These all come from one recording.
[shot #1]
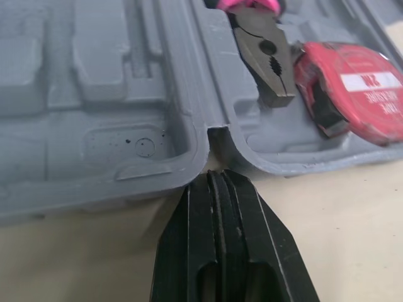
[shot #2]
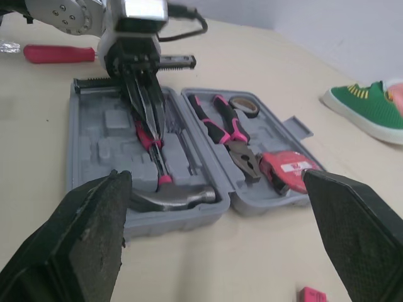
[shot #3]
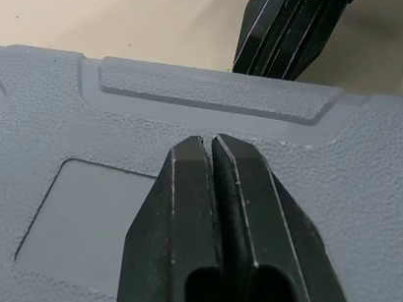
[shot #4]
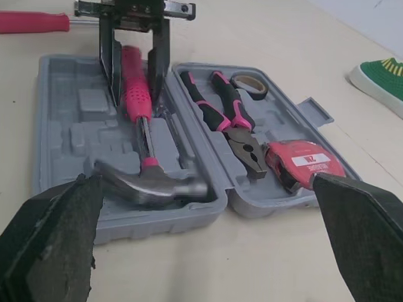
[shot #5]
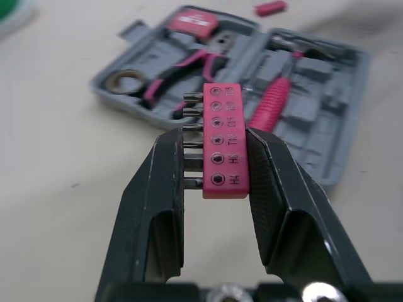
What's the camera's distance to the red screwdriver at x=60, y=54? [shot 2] roughly 33.3 cm
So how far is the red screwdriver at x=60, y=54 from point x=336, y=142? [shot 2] roughly 40.4 cm
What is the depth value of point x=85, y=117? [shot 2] roughly 24.7 cm
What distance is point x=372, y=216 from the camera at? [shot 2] roughly 6.3 cm
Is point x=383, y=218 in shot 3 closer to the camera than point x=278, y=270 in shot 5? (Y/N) N
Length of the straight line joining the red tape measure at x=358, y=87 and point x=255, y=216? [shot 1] roughly 8.4 cm
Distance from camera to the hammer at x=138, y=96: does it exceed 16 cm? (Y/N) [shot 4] Y
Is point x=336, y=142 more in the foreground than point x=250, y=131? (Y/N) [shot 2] N
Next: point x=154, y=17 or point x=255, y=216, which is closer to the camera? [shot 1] point x=255, y=216
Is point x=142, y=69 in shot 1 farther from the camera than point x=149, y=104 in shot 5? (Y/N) N
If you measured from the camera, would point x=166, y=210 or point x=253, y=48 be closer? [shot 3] point x=166, y=210
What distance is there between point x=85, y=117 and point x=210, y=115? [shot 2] roughly 13.8 cm
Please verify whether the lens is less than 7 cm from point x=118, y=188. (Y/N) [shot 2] N
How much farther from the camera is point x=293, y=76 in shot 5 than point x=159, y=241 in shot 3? 20.8 cm
